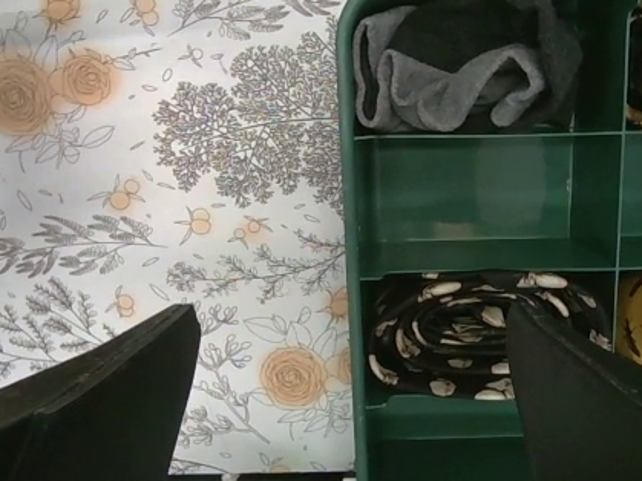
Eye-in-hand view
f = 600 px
> Please report the distance between the lens and point (97, 369). Answer in meters.
Estimated at 0.100 m.
> Between point (247, 284) and point (409, 75), which is nearer the lens?
Point (409, 75), it seems.
> How far apart, point to point, are point (2, 331) and point (409, 75)? Answer in meters.
Estimated: 0.285 m.
> Can you estimate how far point (247, 284) is from point (233, 310)? Answer in meters.
Roughly 0.018 m.
> Judging by depth only, is point (233, 310) nearer to the viewer than point (382, 271)? Yes or no?
no
> i need the depth for point (2, 331)
Answer in meters.
Maybe 0.370 m.
> Tell me how far it is between point (382, 271) and point (97, 369). Answer in meters.
Straight line: 0.176 m.
> what is distance of point (526, 126) to the camera
Answer in meters.
0.253 m.
